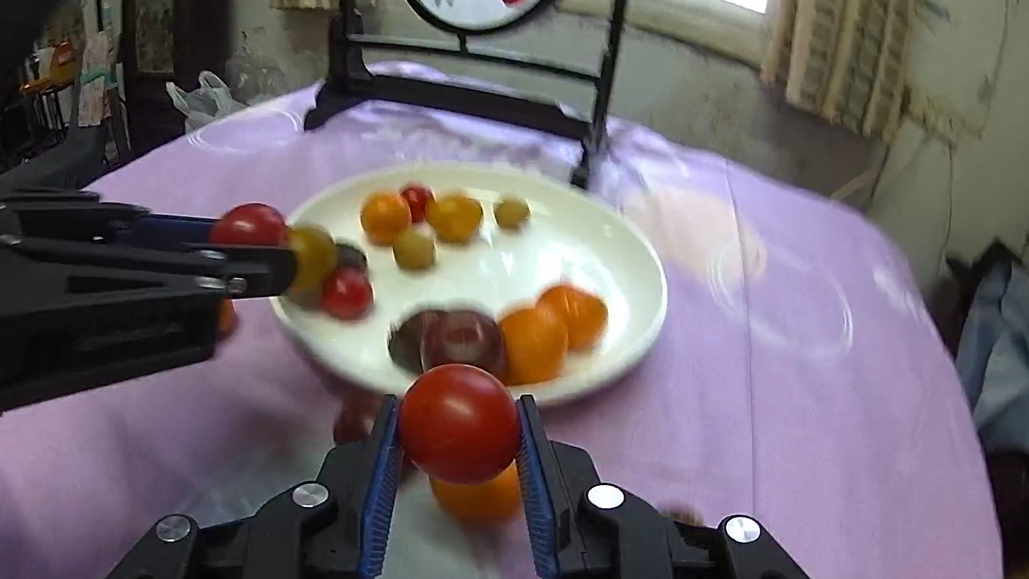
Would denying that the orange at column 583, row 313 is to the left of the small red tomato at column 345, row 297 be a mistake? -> no
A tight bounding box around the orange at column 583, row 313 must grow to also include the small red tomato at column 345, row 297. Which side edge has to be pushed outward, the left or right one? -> left
